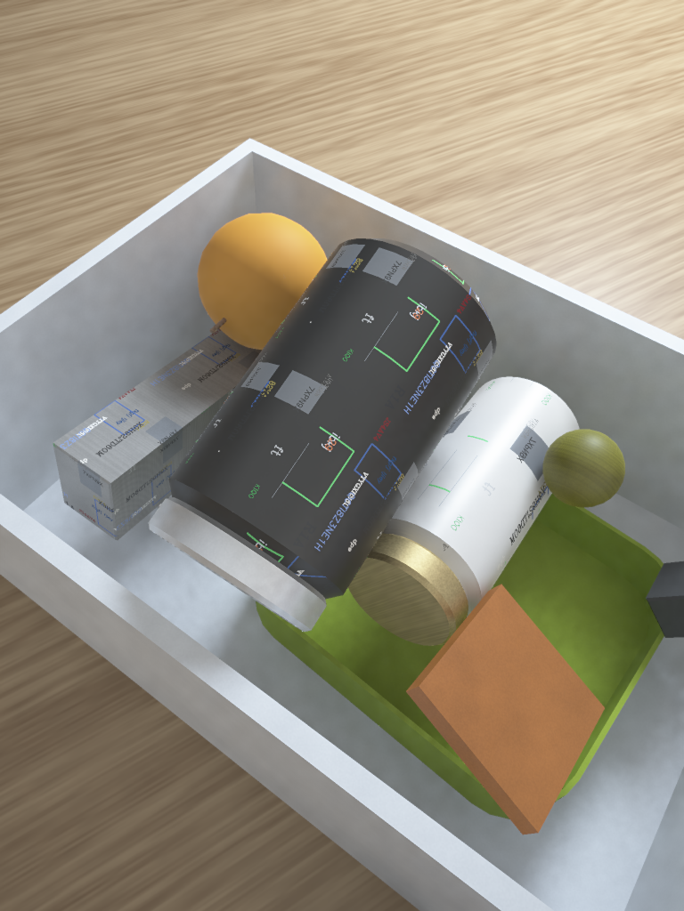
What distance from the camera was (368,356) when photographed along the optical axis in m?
0.269

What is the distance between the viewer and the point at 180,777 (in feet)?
1.139

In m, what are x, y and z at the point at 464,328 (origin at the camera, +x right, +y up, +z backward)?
(0.047, 0.049, -0.284)

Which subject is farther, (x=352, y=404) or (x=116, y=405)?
(x=116, y=405)

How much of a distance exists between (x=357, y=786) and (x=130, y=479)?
176 millimetres

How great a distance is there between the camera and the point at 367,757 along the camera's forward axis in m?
0.353

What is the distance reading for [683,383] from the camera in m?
0.362

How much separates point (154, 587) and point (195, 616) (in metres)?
0.029

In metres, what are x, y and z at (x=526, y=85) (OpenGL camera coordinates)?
(0.178, 0.357, -0.711)

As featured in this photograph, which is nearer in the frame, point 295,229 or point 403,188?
point 295,229

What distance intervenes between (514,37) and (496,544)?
660 mm

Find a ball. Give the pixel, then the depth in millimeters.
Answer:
[583, 468], 317 millimeters

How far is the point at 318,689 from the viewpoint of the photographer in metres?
0.370

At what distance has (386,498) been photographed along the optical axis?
0.278 metres

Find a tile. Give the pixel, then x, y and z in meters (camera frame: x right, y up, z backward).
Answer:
(508, 707), at (0.064, -0.097, -0.282)

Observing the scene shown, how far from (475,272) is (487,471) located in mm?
123

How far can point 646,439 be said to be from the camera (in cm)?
40.1

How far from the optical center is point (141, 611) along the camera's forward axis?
267 mm

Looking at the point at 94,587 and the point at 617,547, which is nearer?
the point at 94,587
